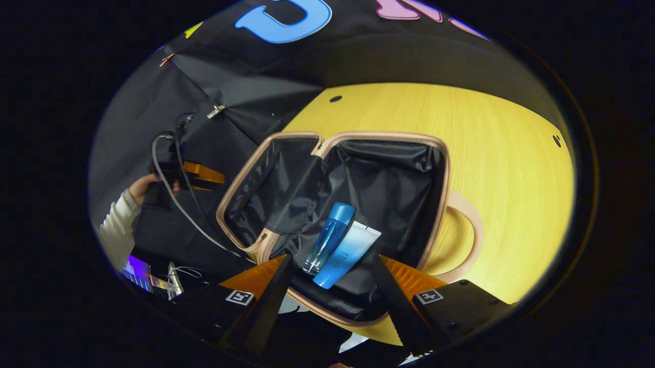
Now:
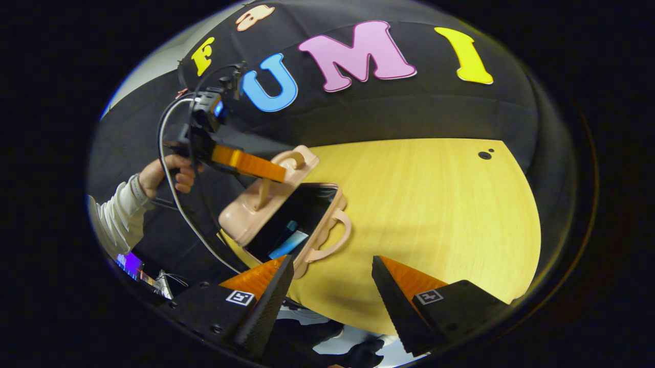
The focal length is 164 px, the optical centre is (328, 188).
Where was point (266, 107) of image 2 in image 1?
[279, 37]
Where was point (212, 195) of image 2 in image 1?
[210, 161]
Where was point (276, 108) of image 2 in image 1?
[294, 37]
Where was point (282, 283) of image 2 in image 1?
on the gripper
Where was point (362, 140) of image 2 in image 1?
[423, 83]
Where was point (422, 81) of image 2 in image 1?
out of view
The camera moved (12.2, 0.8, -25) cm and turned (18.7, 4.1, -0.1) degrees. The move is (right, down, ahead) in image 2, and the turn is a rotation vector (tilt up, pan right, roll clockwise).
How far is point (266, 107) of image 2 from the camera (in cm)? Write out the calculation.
Match in image 1: (279, 37)
Lens distortion: too large to triangulate
Depth by eye ≈ 69.6 cm
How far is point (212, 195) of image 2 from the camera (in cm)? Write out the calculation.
Match in image 1: (210, 161)
Lens distortion: too large to triangulate
Depth by eye ≈ 90.2 cm
